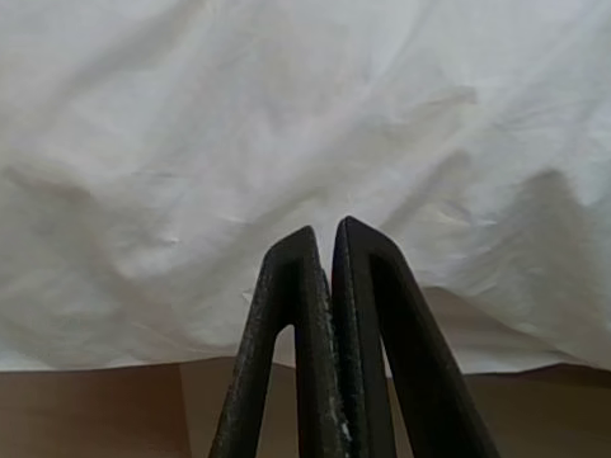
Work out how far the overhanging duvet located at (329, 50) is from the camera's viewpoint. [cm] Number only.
51.2
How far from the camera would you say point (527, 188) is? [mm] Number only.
480
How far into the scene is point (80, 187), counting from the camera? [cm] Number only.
52.3
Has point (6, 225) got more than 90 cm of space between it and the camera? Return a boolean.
false
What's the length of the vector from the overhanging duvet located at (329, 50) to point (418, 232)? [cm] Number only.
12.3
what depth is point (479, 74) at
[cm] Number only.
48.6
